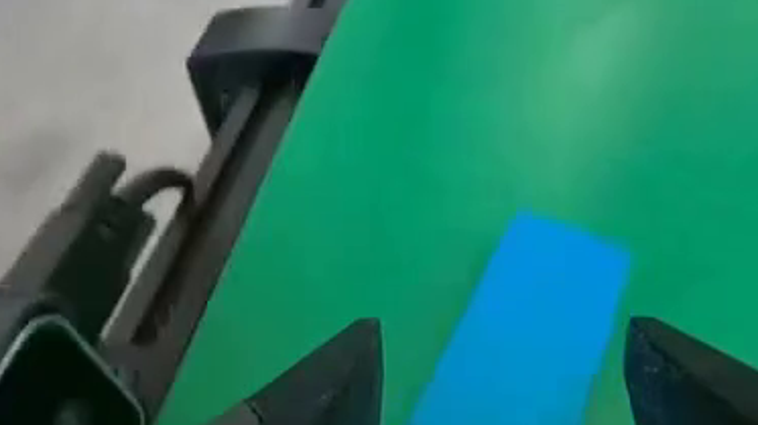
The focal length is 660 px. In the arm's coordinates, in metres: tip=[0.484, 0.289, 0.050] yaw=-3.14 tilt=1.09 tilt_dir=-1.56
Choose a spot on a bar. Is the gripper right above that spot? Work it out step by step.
Bar: pixel (521, 360)
Spot straight below the gripper: (495, 405)
Error right in the picture ~ 0.006 m
Error up in the picture ~ 0.009 m
Picture right, in the arm's axes = (cos(yaw), sin(yaw)) = (cos(-3.14), sin(-3.14)) = (-1.000, -0.002)
Picture up, in the arm's axes = (-sin(yaw), cos(yaw)) = (0.002, -1.000)
Move = error right * picture right + error up * picture up = 0.006 * (-1.000, -0.002) + 0.009 * (0.002, -1.000) = (-0.006, -0.009) m
Goal = tip + move = (0.484, 0.289) + (-0.006, -0.009) = (0.478, 0.280) m
Distance to move = sqrt((-0.006)**2 + (-0.009)**2) = 0.011 m
Lined up (within 0.02 m)? 0.011 < 0.02, so yes
